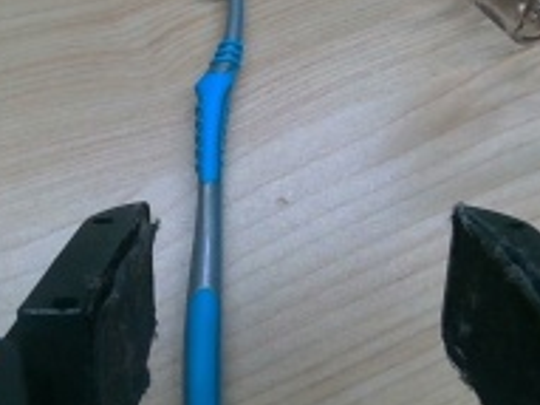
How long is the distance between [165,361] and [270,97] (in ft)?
0.285

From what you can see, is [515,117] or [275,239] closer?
[275,239]

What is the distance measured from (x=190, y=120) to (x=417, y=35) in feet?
0.267

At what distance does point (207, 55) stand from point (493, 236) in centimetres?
13.1

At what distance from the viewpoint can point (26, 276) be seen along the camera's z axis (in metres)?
0.167

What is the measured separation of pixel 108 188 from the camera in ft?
0.586

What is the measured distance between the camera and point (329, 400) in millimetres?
157

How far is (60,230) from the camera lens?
173 mm

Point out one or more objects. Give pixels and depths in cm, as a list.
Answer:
- toothbrush (210, 208): 16.7 cm

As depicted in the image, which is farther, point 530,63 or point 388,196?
point 530,63

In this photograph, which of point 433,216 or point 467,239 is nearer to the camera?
point 467,239

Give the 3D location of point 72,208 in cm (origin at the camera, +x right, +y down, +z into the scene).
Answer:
(-5.7, 0.2, 17.6)

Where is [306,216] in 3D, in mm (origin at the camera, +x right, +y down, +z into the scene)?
(10, 4, 178)

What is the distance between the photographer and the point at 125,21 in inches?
8.05

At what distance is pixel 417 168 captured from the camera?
0.187 meters

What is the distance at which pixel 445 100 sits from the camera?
0.648 feet

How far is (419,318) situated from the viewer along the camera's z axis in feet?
0.550

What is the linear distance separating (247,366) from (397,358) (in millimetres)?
40
